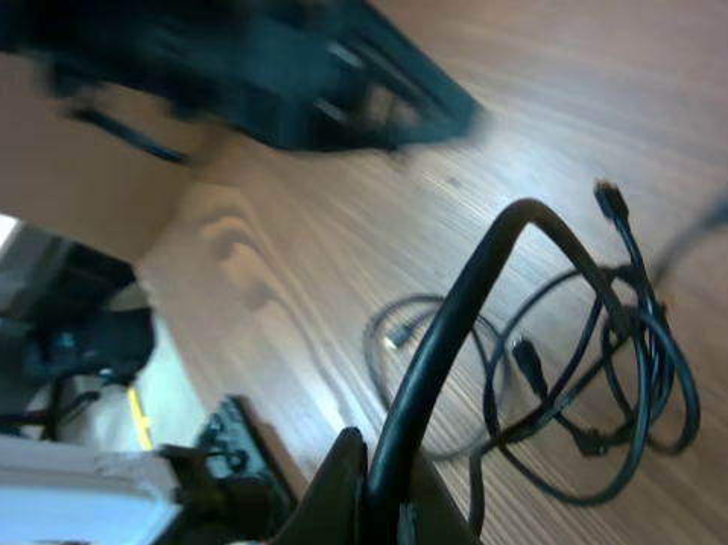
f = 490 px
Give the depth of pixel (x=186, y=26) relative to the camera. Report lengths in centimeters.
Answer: 20.4 centimeters
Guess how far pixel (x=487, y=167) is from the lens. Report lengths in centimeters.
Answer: 52.0 centimeters
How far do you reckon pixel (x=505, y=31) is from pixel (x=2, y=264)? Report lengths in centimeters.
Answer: 234.4 centimeters
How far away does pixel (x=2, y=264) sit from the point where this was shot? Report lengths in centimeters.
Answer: 214.6 centimeters
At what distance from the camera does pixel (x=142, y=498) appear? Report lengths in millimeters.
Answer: 375 millimeters
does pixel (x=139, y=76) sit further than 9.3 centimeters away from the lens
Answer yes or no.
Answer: yes
